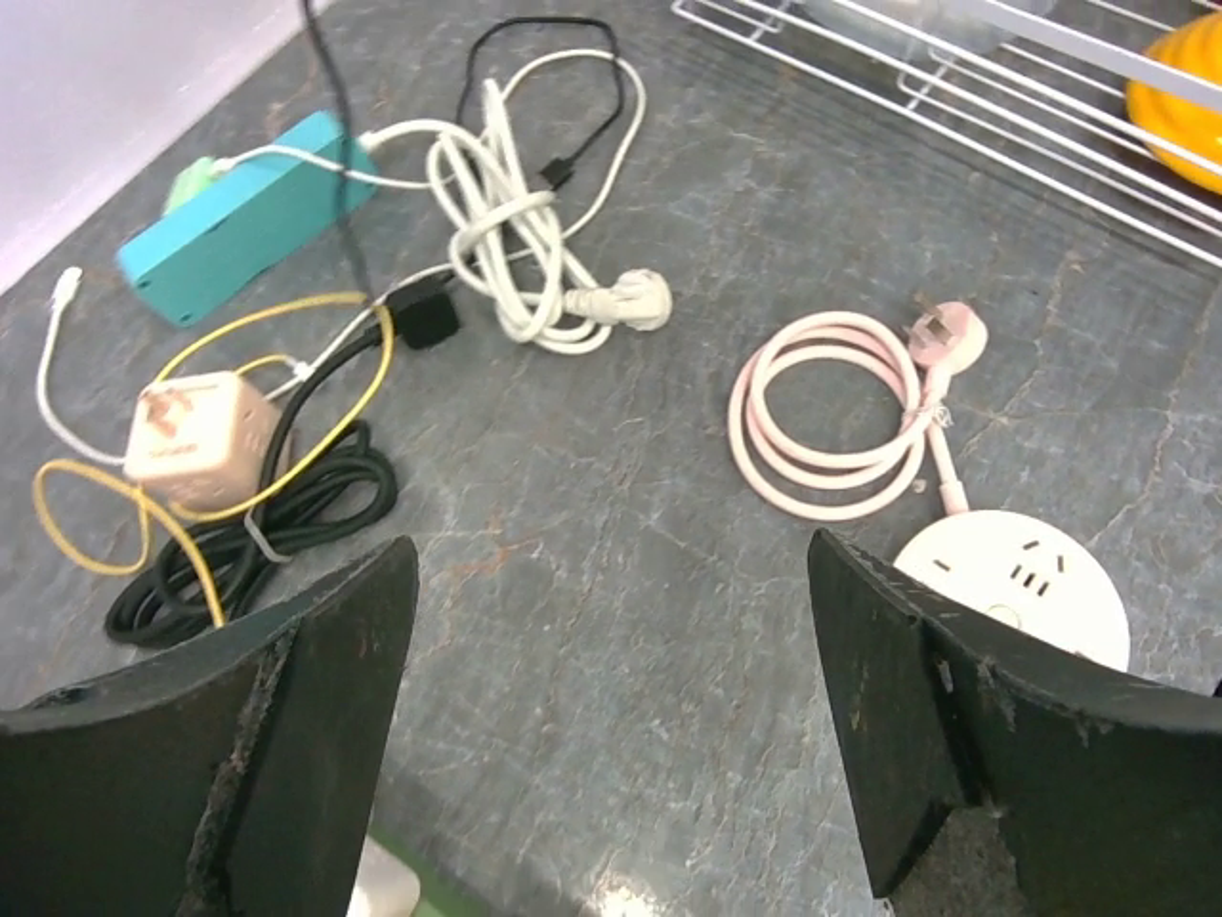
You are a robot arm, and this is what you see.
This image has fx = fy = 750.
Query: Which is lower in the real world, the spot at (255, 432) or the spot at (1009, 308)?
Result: The spot at (1009, 308) is lower.
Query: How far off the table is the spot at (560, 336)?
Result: It's 1.6 cm up.
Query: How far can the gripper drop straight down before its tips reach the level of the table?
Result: The tips are 22.6 cm up.
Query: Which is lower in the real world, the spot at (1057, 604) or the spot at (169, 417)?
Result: The spot at (1057, 604) is lower.
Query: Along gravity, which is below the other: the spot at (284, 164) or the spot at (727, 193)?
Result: The spot at (727, 193) is lower.
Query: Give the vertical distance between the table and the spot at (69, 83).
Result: It's 5.4 cm up.
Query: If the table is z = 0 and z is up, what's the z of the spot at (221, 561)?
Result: Its height is 1.6 cm.
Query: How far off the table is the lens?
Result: It's 37.0 cm up.
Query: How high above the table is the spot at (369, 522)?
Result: Its height is 1.6 cm.
